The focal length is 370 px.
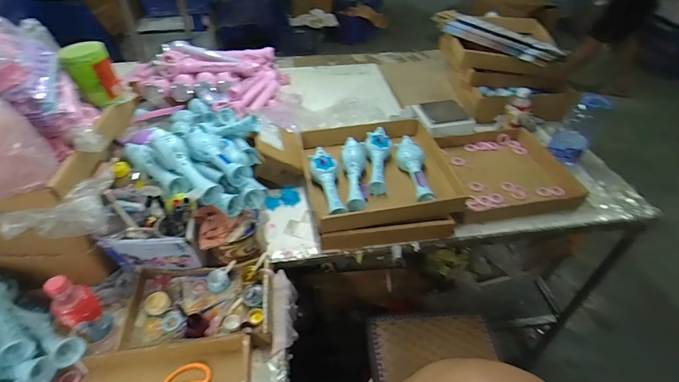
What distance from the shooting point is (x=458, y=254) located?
4.585ft

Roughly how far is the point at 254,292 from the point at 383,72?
47.45 inches

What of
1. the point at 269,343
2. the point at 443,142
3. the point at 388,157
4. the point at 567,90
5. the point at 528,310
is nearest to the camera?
the point at 269,343

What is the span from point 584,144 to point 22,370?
1.552 m

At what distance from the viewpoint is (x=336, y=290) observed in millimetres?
1174

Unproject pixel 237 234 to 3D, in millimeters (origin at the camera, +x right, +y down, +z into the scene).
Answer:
(-225, 96, 816)

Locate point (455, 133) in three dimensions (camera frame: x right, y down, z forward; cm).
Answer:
(39.6, -19.7, 127.2)

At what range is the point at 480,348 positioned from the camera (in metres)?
1.009

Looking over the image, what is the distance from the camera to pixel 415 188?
1.027 metres

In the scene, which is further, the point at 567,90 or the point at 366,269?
the point at 567,90

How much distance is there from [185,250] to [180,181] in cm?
14.9

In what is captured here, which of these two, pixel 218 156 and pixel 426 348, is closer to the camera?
pixel 218 156

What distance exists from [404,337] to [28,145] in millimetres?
922

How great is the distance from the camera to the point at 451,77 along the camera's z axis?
1.448 m

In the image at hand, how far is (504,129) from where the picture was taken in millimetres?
1356

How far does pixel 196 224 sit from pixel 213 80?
2.453 feet

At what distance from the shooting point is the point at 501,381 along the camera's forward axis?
0.809 ft

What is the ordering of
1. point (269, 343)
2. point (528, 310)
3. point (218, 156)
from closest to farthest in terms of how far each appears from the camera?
point (269, 343) → point (218, 156) → point (528, 310)

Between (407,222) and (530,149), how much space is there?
2.004 ft

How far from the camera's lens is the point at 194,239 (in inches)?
30.69

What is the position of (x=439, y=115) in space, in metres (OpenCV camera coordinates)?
(0.404, -0.305, 1.491)

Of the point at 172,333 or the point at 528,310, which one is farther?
the point at 528,310

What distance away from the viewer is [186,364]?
0.716 m
